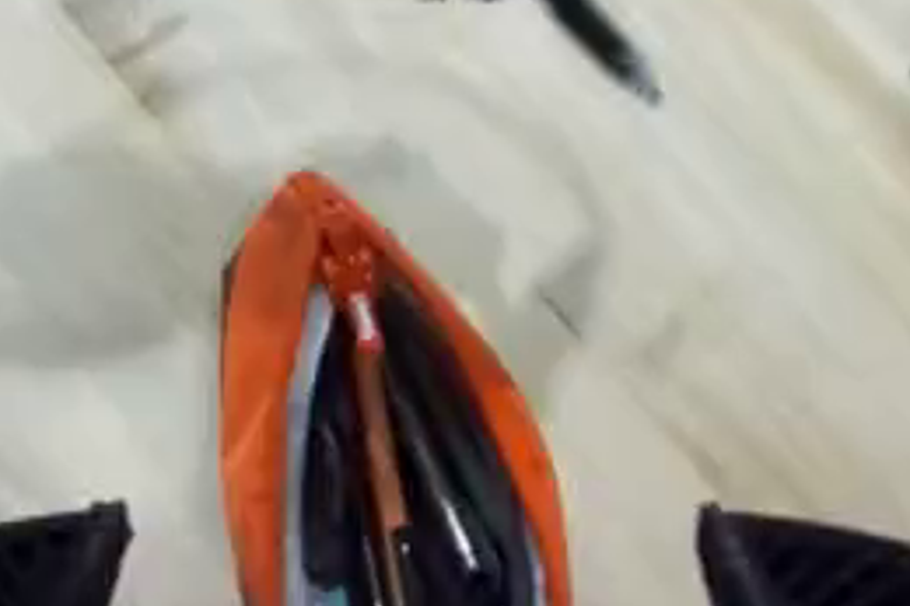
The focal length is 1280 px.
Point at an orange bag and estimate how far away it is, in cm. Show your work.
Pixel: (411, 600)
Endpoints: (226, 485), (540, 435)
Size in the image = sqrt((540 - 226)**2 + (485 - 435)**2) = 318 px
Real size ~ 11.2 cm
Distance = focal length * real size / size in the image = 1280 * 11.2 / 318 = 45.1 cm
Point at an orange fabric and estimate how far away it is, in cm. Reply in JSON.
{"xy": [281, 257], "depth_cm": 47.3}
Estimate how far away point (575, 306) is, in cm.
56.8
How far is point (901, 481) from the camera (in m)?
0.56
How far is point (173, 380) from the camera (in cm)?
52.6
